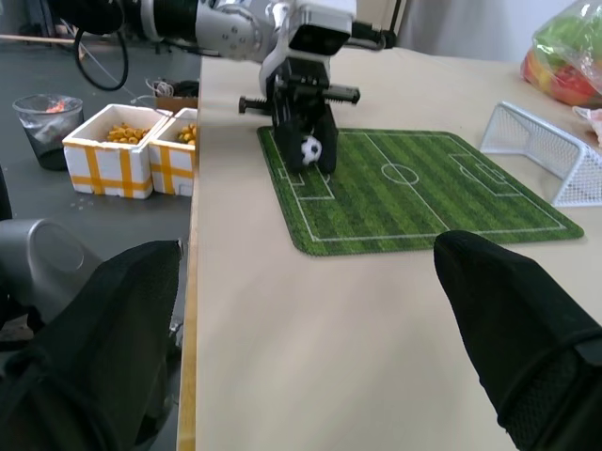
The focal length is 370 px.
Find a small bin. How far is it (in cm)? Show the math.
Pixel: (107, 168)
Opposite edges: (64, 143), (148, 154)
Apparent span = √((148 - 64)² + (154 - 143)²) = 85 px
Actual span ≈ 30.9 cm
Distance = focal length × actual span / apparent span = 370 × 30.9 / 85 = 134.5 cm
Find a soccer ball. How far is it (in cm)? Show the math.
Pixel: (310, 146)
Opposite edges: (311, 135), (311, 163)
Apparent span = 163 - 135 = 28 px
Actual span ≈ 2.3 cm
Distance = focal length × actual span / apparent span = 370 × 2.3 / 28 = 30.4 cm
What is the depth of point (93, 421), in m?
0.059
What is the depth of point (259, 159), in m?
0.329
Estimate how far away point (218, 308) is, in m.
0.189
